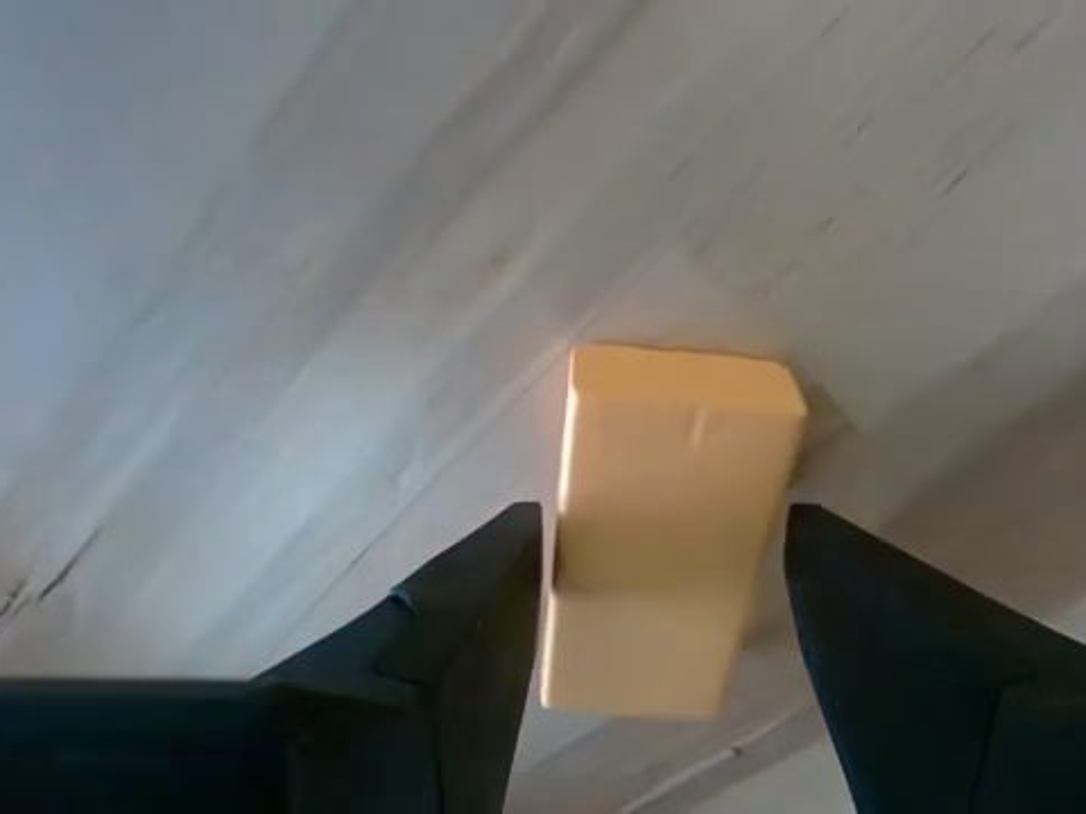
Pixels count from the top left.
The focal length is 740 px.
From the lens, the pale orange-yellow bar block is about 10 cm away.
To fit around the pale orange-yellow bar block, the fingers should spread 3 cm.
